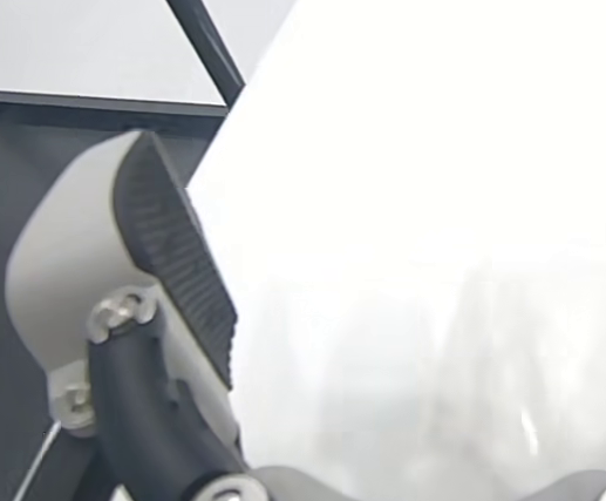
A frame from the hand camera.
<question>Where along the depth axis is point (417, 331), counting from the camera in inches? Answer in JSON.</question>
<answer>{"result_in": 7.4}</answer>
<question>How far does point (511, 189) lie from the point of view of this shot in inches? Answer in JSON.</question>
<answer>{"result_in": 7.9}</answer>
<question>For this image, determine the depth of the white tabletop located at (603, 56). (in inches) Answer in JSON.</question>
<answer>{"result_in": 8.6}</answer>
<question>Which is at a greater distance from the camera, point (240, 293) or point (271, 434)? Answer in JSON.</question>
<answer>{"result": "point (240, 293)"}</answer>
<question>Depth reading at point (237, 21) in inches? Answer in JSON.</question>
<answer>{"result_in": 53.0}</answer>
